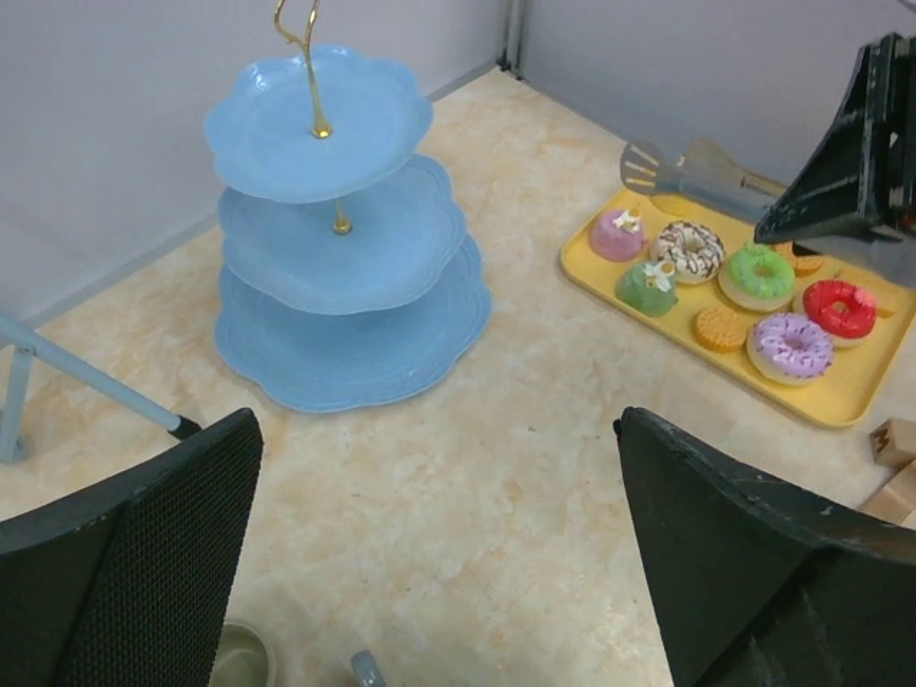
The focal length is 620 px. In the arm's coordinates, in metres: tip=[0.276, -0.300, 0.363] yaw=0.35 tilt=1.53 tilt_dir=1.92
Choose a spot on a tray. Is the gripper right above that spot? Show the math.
Tray: pixel (325, 272)
Spot straight below the gripper: (441, 679)
Gap right in the picture ≈ -0.092 m
Gap up in the picture ≈ 0.271 m
Picture right, in the arm's axes = (cos(yaw), sin(yaw)) = (cos(0.35), sin(0.35)) = (0.939, 0.343)
Picture up, in the arm's axes = (-sin(yaw), cos(yaw)) = (-0.343, 0.939)
Move = gap right × picture right + gap up × picture up = -0.092 × (0.939, 0.343) + 0.271 × (-0.343, 0.939) = (-0.179, 0.223) m
New position = tip + move = (0.276, -0.300) + (-0.179, 0.223) = (0.097, -0.077) m
Distance to move = √((-0.179)² + 0.223²) = 0.286 m
Lined up (within 0.02 m)? 0.286 ≥ 0.02, so no
